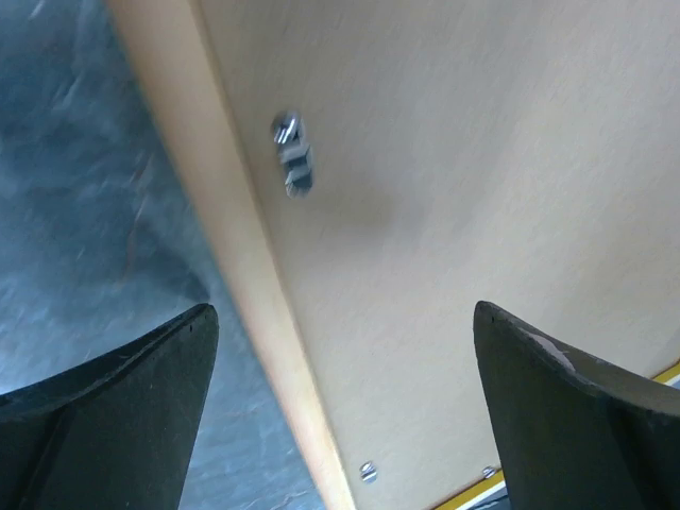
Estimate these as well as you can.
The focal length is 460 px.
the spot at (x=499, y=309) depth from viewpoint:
13.2 centimeters
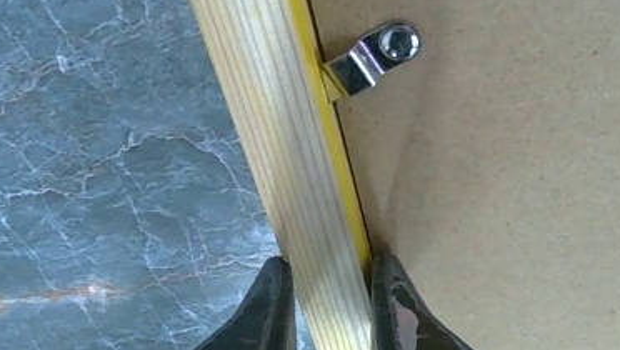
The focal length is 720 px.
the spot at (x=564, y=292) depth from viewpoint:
15.8 centimeters
